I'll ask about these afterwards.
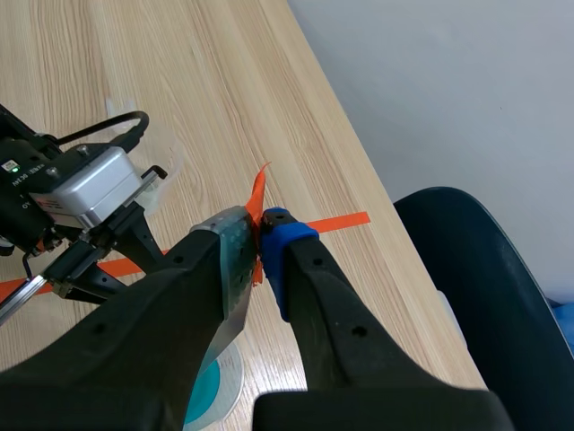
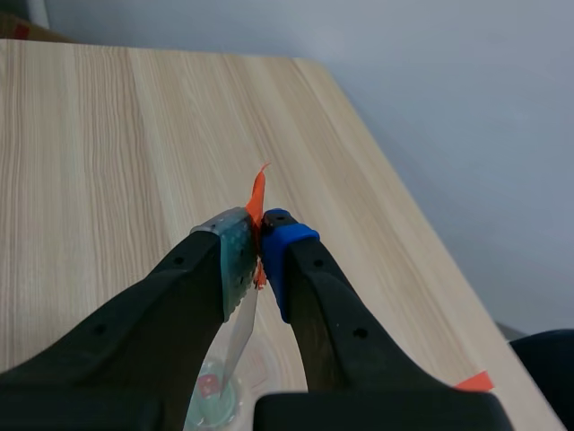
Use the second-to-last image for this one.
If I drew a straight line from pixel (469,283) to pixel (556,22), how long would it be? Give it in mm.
624 mm.
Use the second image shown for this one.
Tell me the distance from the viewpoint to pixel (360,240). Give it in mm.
501 mm.
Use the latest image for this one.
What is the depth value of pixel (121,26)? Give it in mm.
794 mm.
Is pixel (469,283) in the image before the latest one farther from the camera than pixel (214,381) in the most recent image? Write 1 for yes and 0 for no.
1
